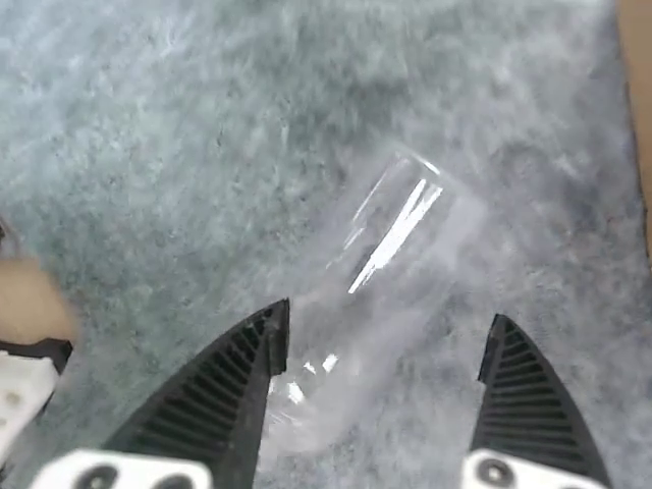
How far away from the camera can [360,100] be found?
141 millimetres

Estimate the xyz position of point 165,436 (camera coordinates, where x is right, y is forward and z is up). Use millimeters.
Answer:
(-30, 83, -34)

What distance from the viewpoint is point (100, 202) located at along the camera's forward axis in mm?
148

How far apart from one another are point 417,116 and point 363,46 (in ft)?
0.09

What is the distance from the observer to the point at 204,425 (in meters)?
0.09

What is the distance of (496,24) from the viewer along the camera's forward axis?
0.446 ft

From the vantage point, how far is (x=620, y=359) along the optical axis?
0.545ft

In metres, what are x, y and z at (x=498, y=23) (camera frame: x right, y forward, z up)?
(0.048, 0.136, 0.065)

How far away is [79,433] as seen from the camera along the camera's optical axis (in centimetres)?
17.1

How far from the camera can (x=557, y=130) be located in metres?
0.14

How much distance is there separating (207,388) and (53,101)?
10.3 cm

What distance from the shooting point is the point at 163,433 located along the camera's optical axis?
84mm

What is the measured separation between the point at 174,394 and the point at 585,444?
0.257 feet

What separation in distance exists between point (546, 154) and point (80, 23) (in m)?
0.15

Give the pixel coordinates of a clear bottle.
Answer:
(397, 233)
